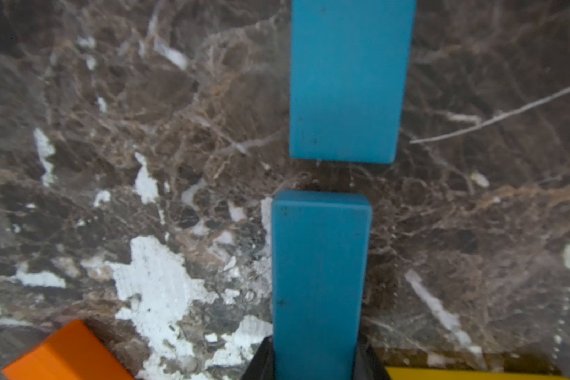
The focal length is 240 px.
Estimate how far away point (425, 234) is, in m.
0.085
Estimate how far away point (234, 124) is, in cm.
7.8
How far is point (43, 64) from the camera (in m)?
0.077
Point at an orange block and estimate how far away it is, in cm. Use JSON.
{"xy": [70, 376], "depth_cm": 9.6}
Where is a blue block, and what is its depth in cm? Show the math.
Pixel: (349, 36)
Endpoints: (290, 79), (404, 81)
Apparent span = sqrt((404 - 290)**2 + (81 - 79)**2) = 114 px
Real span ~ 2.8 cm
Distance = focal length * real span / apparent span = 240 * 2.8 / 114 = 5.9 cm
